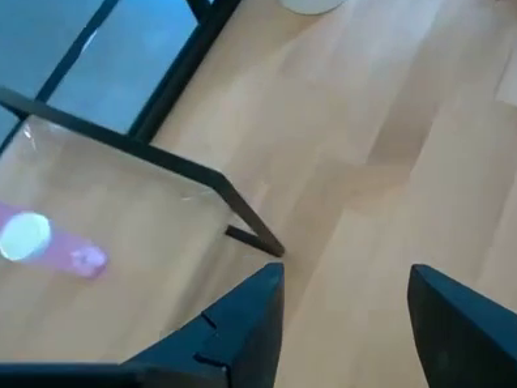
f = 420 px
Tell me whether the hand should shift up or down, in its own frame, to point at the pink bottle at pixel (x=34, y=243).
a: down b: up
a
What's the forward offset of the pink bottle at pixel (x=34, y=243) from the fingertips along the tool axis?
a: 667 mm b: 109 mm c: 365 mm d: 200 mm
b
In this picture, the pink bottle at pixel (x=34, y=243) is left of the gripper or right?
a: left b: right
a
